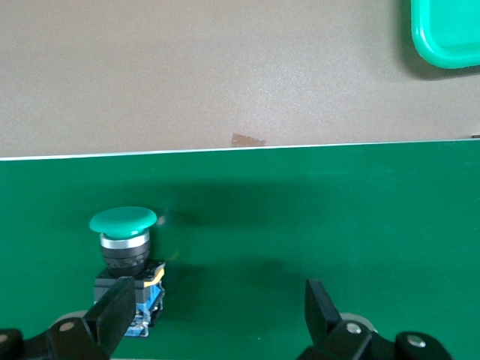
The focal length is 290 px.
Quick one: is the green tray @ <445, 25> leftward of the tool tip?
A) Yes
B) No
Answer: B)
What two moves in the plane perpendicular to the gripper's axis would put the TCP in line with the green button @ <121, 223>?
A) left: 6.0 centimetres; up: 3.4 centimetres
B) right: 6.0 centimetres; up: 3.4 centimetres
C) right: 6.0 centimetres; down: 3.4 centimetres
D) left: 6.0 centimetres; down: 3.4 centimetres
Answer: A)
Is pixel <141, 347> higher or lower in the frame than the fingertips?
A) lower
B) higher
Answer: A)
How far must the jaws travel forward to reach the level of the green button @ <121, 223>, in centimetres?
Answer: 1.1 centimetres
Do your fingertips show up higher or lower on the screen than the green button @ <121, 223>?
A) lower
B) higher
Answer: A)
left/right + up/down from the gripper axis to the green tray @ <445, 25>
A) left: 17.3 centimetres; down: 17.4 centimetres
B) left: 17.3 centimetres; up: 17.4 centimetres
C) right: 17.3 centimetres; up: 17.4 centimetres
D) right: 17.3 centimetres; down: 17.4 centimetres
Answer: C)
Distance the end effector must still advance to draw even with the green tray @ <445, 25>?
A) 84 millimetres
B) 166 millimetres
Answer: A)
